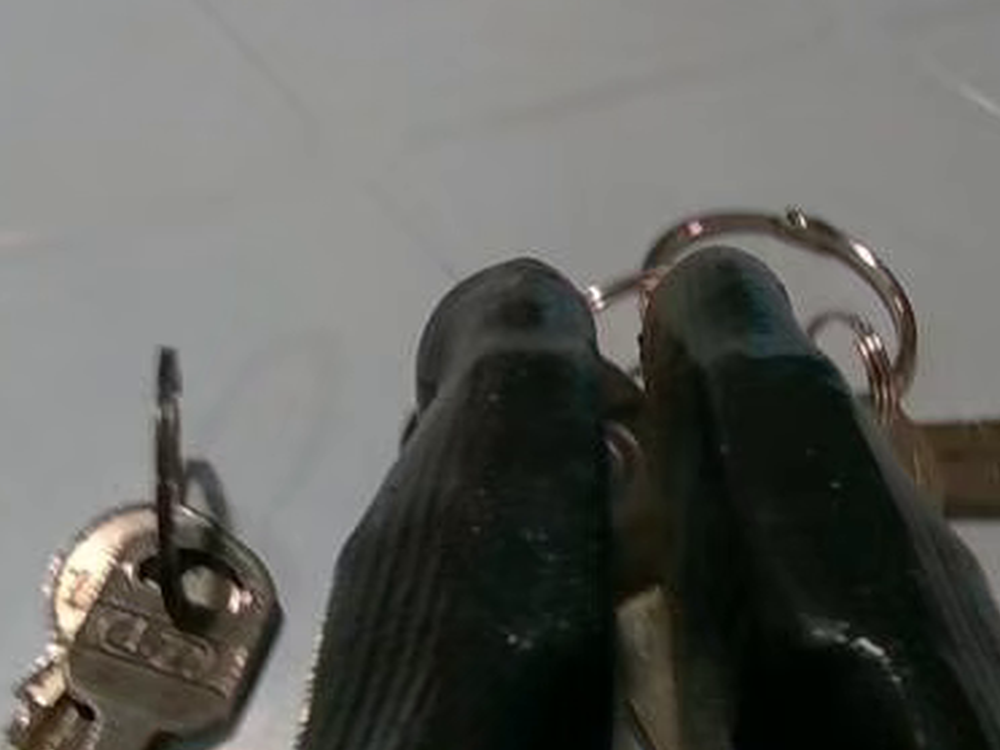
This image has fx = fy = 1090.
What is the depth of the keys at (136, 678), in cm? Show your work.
True size: about 2.1 cm
Endpoints: (52, 639), (237, 725)
Size in the image = sqrt((237 - 52)^2 + (725 - 639)^2) = 204 px
Distance = focal length * true size / size in the image = 1090 * 2.1 / 204 = 11.2 cm
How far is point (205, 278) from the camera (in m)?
0.15
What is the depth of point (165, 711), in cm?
10.8
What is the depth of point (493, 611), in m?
0.06
